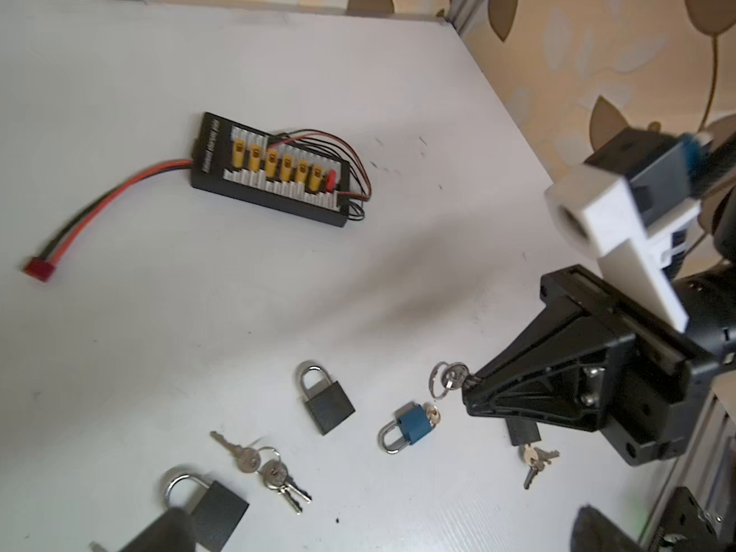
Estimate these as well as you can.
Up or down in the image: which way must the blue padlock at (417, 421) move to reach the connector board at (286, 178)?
up
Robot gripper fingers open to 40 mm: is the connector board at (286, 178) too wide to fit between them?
yes
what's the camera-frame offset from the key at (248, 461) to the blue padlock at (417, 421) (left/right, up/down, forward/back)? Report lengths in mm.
right 125 mm / up 9 mm / forward 64 mm
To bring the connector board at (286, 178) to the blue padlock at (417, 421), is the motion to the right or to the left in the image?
right
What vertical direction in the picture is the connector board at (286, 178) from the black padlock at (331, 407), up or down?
up
